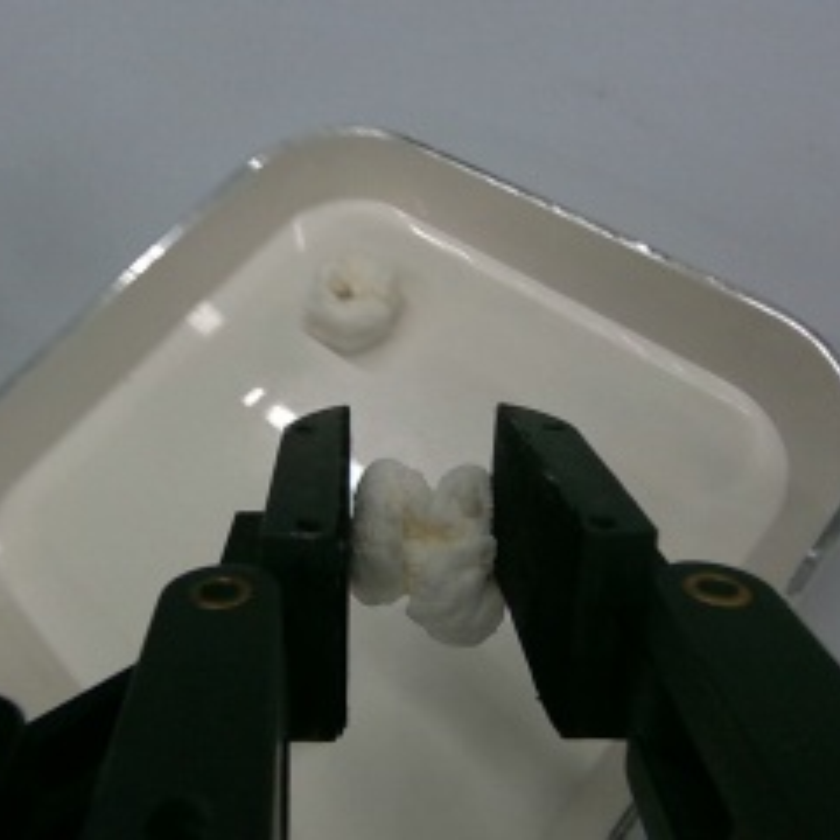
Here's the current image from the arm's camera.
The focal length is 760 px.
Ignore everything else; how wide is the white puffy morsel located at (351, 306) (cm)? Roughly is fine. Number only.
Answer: 2
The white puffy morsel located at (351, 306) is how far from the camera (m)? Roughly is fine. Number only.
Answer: 0.17
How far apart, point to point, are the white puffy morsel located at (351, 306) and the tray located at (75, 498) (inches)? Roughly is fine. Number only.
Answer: 3
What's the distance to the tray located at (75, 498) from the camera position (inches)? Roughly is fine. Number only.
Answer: 7
